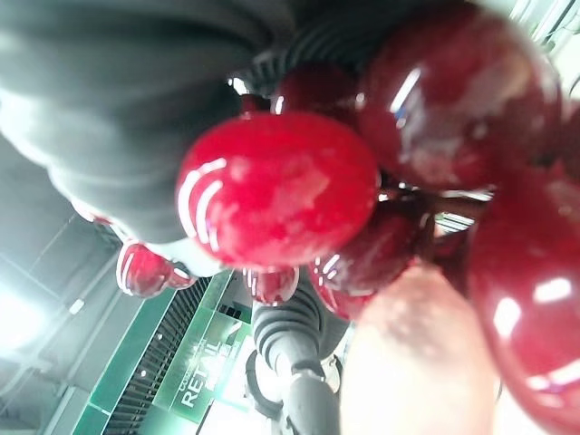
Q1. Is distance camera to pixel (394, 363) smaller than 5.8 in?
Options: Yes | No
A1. Yes

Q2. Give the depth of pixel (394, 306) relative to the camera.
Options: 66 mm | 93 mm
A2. 66 mm

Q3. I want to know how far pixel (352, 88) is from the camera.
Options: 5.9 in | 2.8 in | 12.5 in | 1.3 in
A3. 2.8 in

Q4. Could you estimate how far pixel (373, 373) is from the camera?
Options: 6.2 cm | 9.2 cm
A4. 6.2 cm

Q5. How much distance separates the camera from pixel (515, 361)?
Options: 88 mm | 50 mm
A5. 50 mm

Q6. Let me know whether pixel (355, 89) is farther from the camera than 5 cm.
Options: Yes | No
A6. Yes

